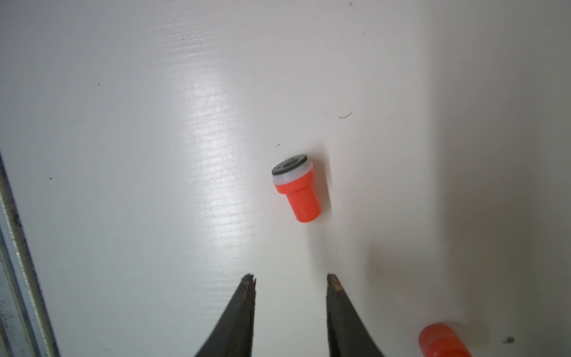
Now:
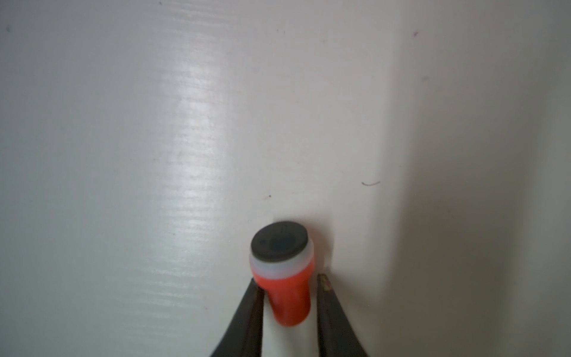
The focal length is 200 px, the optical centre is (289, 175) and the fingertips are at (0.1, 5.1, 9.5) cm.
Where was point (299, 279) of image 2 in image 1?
[305, 182]
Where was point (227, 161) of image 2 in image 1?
[245, 129]
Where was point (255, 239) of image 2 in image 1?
[274, 168]
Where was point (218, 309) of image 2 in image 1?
[262, 234]
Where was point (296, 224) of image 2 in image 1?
[299, 155]
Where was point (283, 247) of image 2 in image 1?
[290, 164]
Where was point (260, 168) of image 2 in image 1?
[268, 127]
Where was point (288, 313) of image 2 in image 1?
[305, 212]
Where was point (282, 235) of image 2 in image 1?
[290, 161]
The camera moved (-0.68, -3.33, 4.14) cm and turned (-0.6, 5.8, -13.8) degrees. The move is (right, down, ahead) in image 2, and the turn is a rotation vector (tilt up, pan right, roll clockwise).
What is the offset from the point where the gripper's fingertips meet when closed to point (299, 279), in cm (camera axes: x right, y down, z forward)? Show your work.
In image 1: (305, 182)
Lens distortion: small
Without the rotation = (305, 182) rotated by (0.6, -5.8, 13.8) degrees = (283, 181)
Disparity in y = 181 - 279 = -98 px
Pixels from centre = 181 - 175 = 6 px
Depth = (focal length * move down - pixels from centre * move ahead) / disparity = (200 * (-3.33) - 6 * 4.14) / (-98) = (-666 - 24.84) / (-98) = -690.84 / (-98) = 7.0 cm
Right of the camera ~ 0.3 cm
Down from the camera ~ 3.4 cm
Offset = (right, down, depth) - fingertips = (0.3, 3.4, 7.0) - (0.1, 5.1, 9.5) = (0.2, -1.7, -2.5) cm
Is that point where the fingertips would close? no
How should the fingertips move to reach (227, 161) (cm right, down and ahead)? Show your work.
In image 1: (245, 129)
Lens distortion: small
Without the rotation = (245, 129) rotated by (0.6, -5.8, 13.8) degrees = (236, 114)
Disparity in y = 114 - 161 = -47 px
Pixels from centre = 114 - 175 = -61 px
Depth = (focal length * move down - pixels from centre * move ahead) / disparity = (200 * (-3.33) - (-61) * 4.14) / (-47) = (-666 - (-252.54)) / (-47) = -413.46 / (-47) = 8.8 cm
Right of the camera = (x - centre x) * depth / focal length = (227 - 289) * 8.8 / 200 = -2.7 cm
Down from the camera = (y - centre y) * depth / focal length = (161 - 175) * 8.8 / 200 = -0.6 cm
Offset = (right, down, depth) - fingertips = (-2.7, -0.6, 8.8) - (0.1, 5.1, 9.5) = (-2.8, -5.7, -0.7) cm
Is that point where the fingertips would close? no
